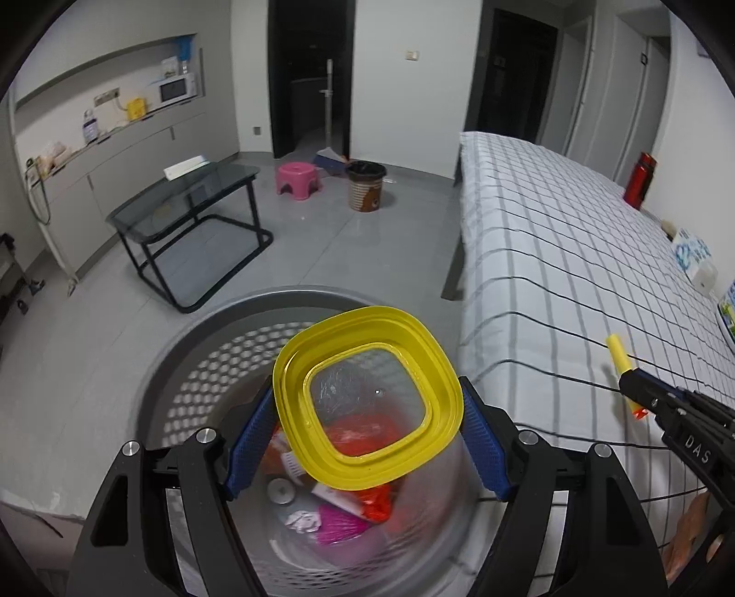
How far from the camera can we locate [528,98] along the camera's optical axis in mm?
2285

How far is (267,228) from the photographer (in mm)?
1573

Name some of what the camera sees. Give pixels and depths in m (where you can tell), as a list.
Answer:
- yellow container (368, 397)
- grey perforated bin (184, 367): 0.211 m

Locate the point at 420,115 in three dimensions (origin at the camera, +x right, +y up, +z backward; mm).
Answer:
(403, 1495, -1795)

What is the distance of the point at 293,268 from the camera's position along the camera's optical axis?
134.8 cm

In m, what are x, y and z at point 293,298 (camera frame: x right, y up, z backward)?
(-0.069, 0.008, -0.251)

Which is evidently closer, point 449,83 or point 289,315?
point 289,315

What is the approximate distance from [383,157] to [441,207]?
0.78 meters

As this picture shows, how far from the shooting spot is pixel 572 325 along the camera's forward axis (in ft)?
0.67

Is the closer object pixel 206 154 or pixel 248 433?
pixel 248 433

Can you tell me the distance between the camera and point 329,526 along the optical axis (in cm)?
28.9

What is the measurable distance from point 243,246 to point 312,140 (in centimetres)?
204.5

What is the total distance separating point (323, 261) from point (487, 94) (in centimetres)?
298.0

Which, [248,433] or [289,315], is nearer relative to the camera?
[248,433]

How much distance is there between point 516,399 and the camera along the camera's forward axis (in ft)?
0.51

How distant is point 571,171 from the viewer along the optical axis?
0.60 m

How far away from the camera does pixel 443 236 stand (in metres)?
1.61

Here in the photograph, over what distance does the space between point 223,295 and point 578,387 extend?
1.34 meters
